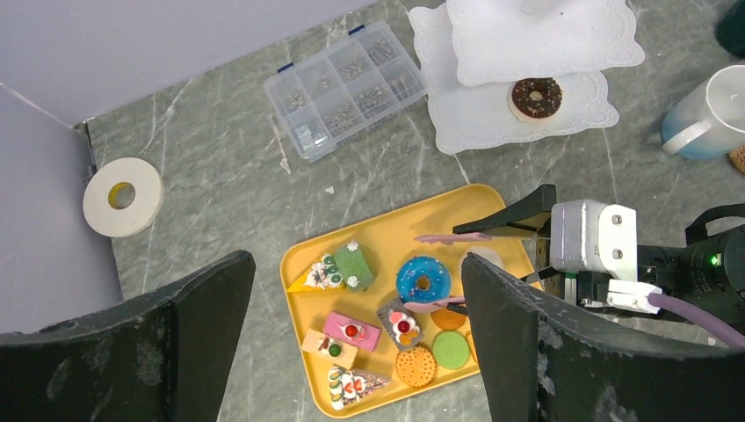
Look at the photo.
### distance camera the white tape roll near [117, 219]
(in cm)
That's 54.5 cm.

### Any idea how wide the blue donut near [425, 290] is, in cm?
About 6.5 cm.

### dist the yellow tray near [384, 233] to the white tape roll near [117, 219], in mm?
Roughly 388 mm.

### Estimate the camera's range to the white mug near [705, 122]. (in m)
Depth: 0.432 m.

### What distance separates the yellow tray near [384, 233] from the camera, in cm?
Around 51.2 cm.

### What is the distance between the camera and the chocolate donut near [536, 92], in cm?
52.0 cm, roughly.

